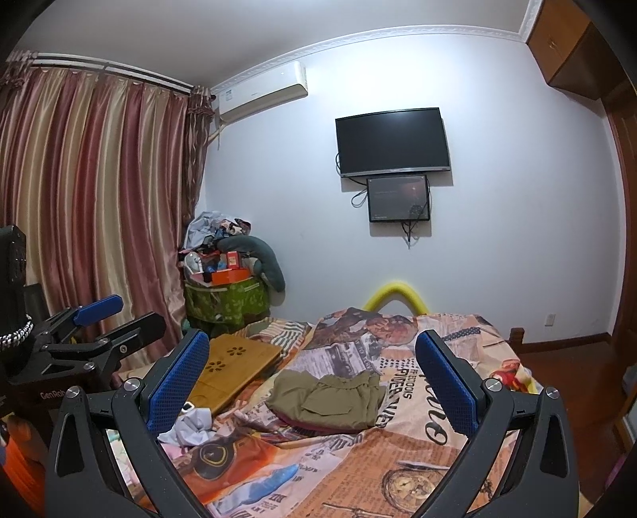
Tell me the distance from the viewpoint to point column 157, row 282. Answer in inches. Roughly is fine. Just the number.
60

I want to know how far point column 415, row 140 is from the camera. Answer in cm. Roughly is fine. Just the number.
129

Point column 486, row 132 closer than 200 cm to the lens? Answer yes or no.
yes

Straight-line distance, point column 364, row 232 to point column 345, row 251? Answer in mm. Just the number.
185

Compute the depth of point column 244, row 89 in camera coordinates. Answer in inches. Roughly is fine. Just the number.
64

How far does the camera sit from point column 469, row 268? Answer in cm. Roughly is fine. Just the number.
137

